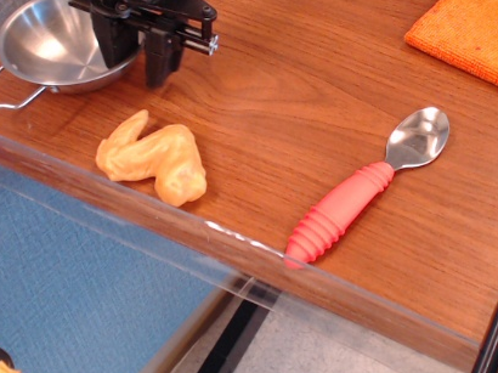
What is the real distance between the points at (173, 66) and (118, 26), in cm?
4.3
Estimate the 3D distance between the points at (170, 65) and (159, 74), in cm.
1.9
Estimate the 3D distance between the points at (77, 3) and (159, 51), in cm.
6.7
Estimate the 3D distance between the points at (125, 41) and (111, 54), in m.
0.015
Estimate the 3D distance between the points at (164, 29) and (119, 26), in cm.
4.2
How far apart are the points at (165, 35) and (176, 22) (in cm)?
1.2
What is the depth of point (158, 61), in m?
0.454
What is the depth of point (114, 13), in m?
0.455
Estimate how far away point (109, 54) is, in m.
0.469
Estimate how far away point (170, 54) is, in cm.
45.3
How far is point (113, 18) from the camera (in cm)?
45.5
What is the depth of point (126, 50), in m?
0.484
